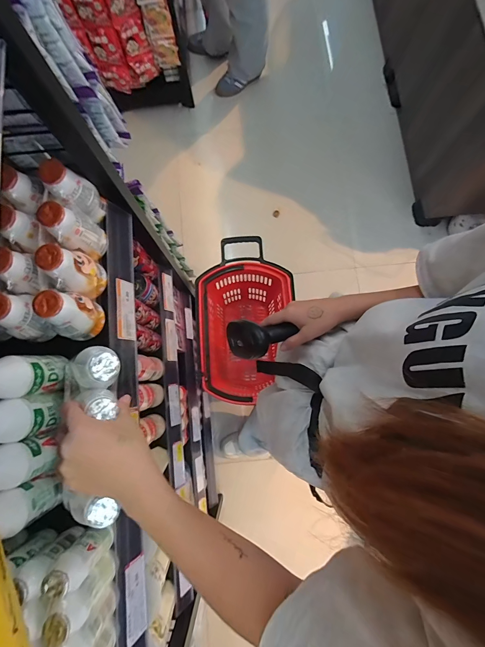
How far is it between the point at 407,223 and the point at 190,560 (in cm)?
170.9

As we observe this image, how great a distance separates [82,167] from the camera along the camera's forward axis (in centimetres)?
41.6

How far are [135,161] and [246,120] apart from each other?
2.081ft

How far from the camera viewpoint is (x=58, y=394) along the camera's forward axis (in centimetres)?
42.3

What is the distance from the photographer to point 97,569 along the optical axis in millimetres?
366

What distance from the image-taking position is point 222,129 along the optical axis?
1473mm

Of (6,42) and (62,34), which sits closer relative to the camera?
(6,42)

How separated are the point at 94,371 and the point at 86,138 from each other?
28.5 cm

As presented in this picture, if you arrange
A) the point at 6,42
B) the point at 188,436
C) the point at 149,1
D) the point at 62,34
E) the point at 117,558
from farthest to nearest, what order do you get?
1. the point at 149,1
2. the point at 188,436
3. the point at 117,558
4. the point at 62,34
5. the point at 6,42

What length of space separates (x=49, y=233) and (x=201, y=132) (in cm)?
154.8

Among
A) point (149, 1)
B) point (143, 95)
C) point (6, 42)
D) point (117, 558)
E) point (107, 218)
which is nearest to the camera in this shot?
point (6, 42)

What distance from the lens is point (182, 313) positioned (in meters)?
0.977

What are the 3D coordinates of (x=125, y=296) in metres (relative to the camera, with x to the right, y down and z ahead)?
(-0.186, -0.043, 0.484)

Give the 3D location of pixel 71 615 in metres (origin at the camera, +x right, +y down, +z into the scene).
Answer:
(-0.171, 0.292, 0.305)

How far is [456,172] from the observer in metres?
1.111

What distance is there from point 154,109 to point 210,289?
1026 millimetres

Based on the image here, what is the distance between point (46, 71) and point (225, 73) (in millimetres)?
1609

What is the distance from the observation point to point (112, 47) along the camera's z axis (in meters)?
1.188

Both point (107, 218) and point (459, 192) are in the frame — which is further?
point (459, 192)

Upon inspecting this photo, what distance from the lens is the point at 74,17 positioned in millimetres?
1075

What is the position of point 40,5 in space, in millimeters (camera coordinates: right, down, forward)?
(-202, -318, 305)

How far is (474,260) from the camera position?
1.056 ft
